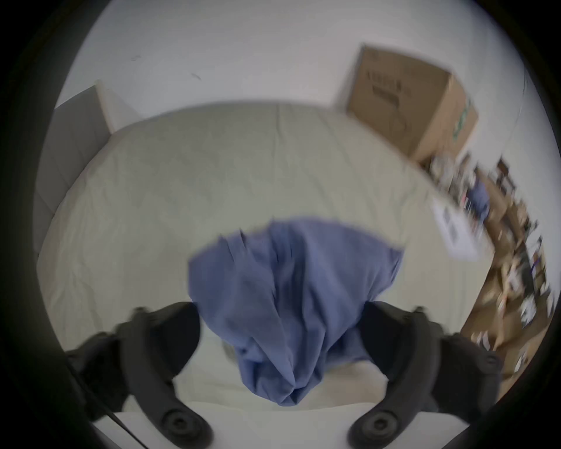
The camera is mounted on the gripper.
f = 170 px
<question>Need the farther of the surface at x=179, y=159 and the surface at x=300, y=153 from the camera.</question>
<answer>The surface at x=300, y=153</answer>
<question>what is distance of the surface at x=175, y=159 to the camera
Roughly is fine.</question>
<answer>0.33 m</answer>
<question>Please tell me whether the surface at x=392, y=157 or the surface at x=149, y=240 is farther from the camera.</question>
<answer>The surface at x=392, y=157</answer>
